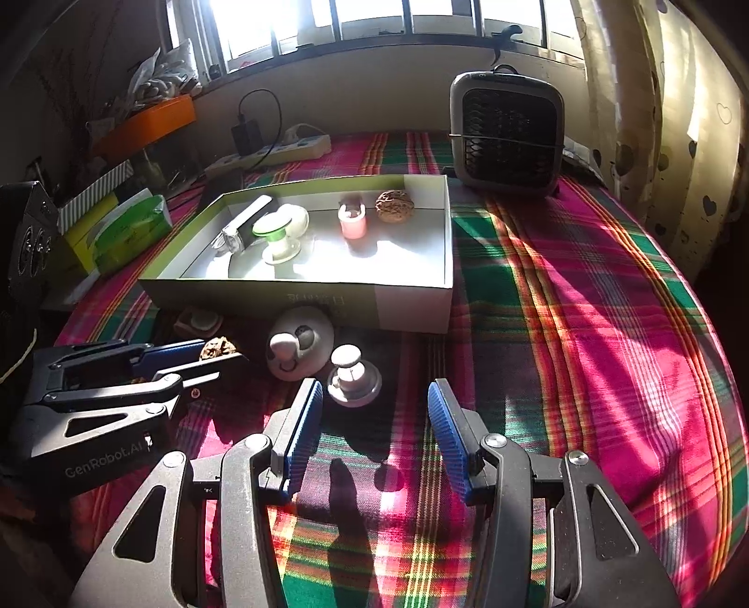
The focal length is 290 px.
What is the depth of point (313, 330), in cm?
14.1
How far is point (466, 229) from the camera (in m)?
0.23
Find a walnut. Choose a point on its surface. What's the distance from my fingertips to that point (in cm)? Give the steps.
Where the fingertips would meet: pixel (375, 393), depth ≈ 12.9 cm
Walnut: pixel (393, 206), depth ≈ 22.2 cm
Ahead = object depth - fingertip depth = 22.2 - 12.9 = 9.3 cm
Right of the fingertips ≈ 1.6 cm
Down from the fingertips ≈ -12.4 cm
Straight-line distance = sqrt(ahead^2 + right^2 + down^2) = sqrt(9.3^2 + 1.6^2 + (-12.4)^2) = 15.6 cm
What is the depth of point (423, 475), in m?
0.11
